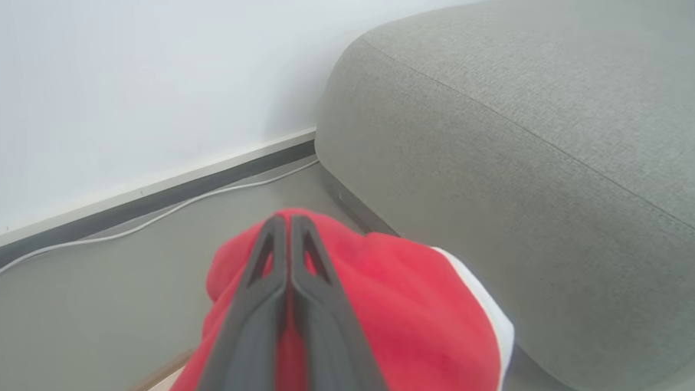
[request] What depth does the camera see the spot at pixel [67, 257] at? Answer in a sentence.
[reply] It's roughly 22.6 inches from the lens.
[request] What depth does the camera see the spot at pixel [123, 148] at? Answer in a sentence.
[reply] It's roughly 22.5 inches from the lens.
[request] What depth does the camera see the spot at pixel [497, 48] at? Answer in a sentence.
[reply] It's roughly 19.8 inches from the lens.
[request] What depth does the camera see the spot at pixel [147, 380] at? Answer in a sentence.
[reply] It's roughly 13.0 inches from the lens.
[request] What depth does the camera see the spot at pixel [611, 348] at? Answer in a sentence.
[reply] It's roughly 15.5 inches from the lens.
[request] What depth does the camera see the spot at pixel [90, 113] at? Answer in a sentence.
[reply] It's roughly 19.8 inches from the lens.
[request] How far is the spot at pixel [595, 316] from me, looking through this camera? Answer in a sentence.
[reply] I'd estimate 15.4 inches.
